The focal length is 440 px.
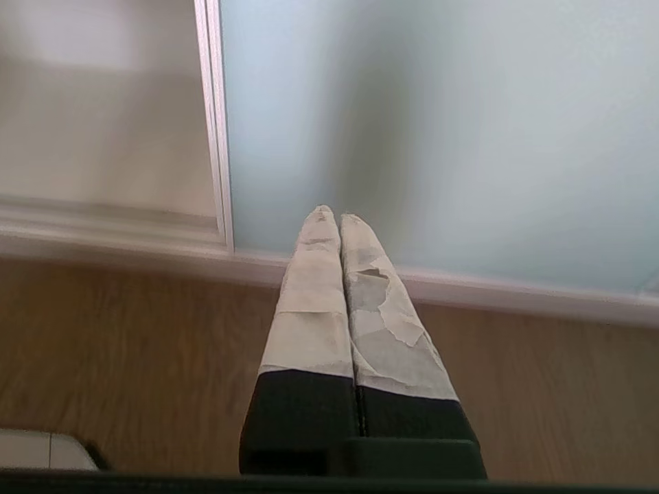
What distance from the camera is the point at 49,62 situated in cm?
115.0

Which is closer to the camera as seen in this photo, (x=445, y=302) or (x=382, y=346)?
(x=382, y=346)

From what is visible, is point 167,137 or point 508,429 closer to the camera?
point 508,429

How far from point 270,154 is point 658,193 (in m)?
0.587

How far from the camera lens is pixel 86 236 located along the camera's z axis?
2.745ft

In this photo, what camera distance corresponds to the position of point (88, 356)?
76.5 cm

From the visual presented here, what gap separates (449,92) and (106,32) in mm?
967

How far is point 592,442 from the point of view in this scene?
819mm

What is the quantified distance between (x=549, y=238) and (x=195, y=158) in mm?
744

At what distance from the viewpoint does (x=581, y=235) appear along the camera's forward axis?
782 mm

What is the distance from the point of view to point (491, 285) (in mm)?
898

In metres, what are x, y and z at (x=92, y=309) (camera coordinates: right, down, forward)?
(-0.461, 0.121, 0.820)

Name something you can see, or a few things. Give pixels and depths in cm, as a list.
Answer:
- sliding wardrobe door (470,123): 60.8 cm

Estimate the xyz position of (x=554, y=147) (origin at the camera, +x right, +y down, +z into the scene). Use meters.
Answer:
(0.309, -0.137, 0.635)

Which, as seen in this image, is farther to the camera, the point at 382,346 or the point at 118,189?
the point at 118,189

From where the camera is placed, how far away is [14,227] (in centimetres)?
82.5

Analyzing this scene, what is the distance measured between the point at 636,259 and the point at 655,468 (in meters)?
0.364

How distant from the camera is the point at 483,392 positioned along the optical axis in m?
0.843
